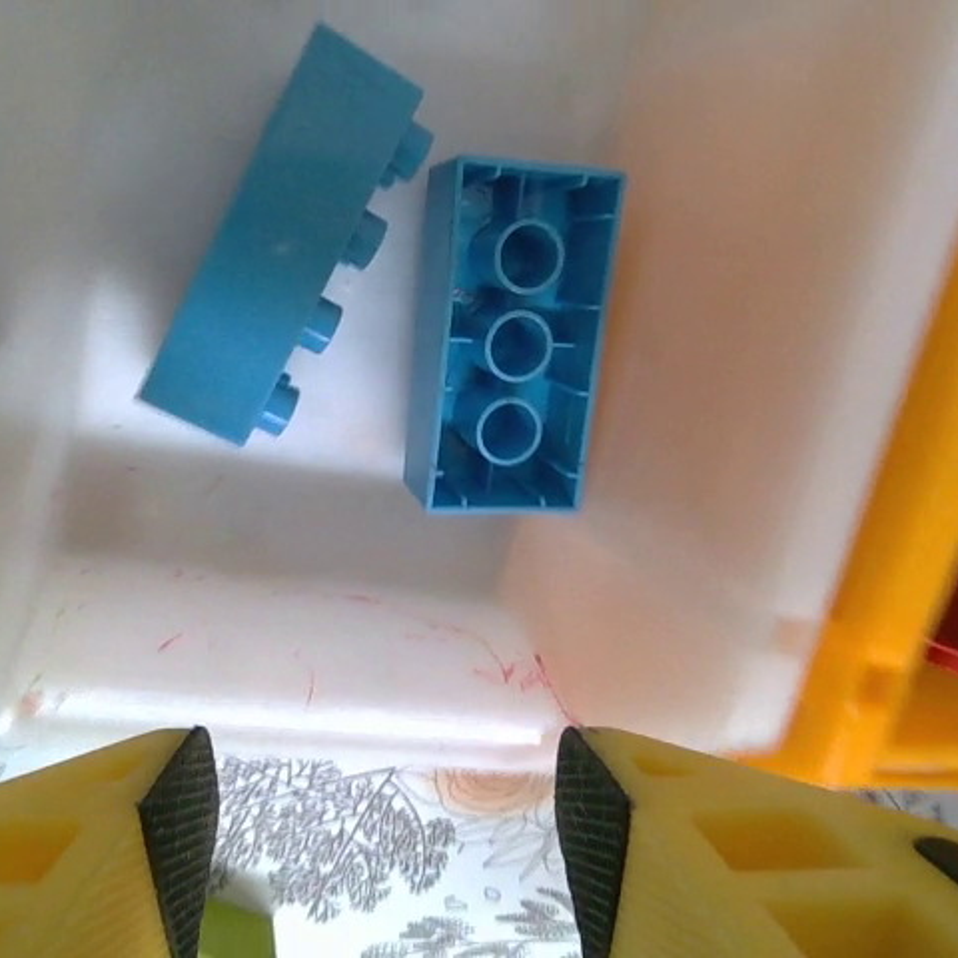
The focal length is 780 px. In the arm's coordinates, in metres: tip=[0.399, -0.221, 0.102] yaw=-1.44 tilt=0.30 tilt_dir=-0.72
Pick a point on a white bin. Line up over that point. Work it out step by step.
White bin: at (326, 599)
Spot straight below the gripper: (299, 547)
Error right in the picture ≈ 0.005 m
Error up in the picture ≈ -0.012 m
Picture right, in the arm's axes = (cos(yaw), sin(yaw)) = (cos(-1.44), sin(-1.44)) = (0.130, -0.991)
Picture up, in the arm's axes = (-sin(yaw), cos(yaw)) = (0.991, 0.130)
Move = error right · picture right + error up · picture up = 0.005 · (0.130, -0.991) + (-0.012) · (0.991, 0.130) = (-0.011, -0.007) m
New position = tip + move = (0.399, -0.221) + (-0.011, -0.007) = (0.388, -0.228) m
Distance to move = √((-0.011)² + (-0.007)²) = 0.013 m
Lined up already (within 0.02 m)? 0.013 < 0.02, so yes
